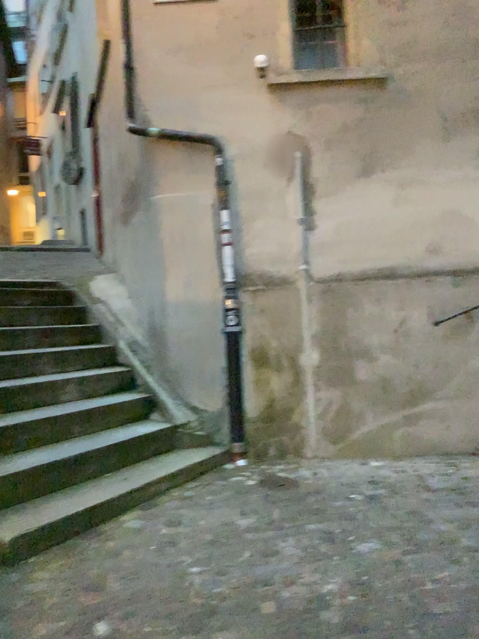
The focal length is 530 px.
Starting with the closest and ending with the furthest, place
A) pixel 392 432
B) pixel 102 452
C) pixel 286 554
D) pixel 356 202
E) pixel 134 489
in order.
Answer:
pixel 286 554 → pixel 134 489 → pixel 102 452 → pixel 392 432 → pixel 356 202

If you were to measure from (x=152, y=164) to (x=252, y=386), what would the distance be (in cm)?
189

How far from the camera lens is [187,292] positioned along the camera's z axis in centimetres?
402

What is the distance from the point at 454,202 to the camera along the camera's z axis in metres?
4.10

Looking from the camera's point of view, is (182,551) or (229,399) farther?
(229,399)

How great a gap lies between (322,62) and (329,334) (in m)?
2.25

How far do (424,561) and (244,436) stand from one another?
174cm

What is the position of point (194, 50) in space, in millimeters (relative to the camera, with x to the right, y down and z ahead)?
(-342, -2046, 4133)

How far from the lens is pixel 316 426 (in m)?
3.86

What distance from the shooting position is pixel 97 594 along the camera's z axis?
7.04 ft

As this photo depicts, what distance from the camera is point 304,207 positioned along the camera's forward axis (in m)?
4.09

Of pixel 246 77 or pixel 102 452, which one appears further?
pixel 246 77

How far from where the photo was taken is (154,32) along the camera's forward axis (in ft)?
13.5

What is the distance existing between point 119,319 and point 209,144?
1721 mm

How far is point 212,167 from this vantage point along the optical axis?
4.13 meters

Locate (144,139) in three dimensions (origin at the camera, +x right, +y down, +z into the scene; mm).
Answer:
(-743, -1368, 4203)

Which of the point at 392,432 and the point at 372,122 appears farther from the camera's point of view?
the point at 372,122

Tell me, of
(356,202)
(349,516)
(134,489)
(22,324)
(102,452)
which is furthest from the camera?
(22,324)

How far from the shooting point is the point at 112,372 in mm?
4328

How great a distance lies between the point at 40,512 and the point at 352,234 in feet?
9.28

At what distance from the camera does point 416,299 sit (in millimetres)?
3969

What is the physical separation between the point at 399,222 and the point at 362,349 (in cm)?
103

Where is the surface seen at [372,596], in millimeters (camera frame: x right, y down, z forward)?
(520, 1108, 2070)
